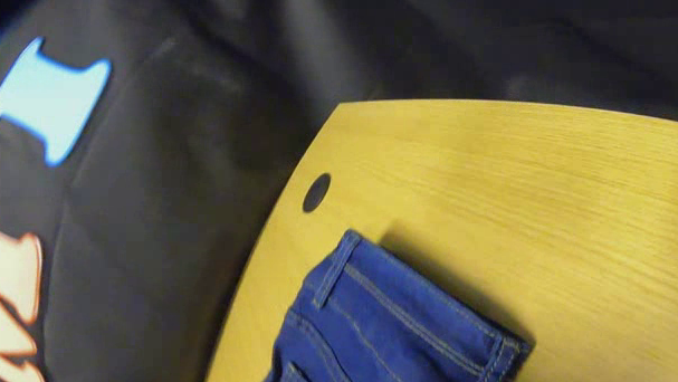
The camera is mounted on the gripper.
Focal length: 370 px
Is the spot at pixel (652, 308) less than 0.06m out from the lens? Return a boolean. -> false
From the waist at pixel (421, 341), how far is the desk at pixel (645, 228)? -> 0.137m
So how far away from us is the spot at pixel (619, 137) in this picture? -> 0.154m
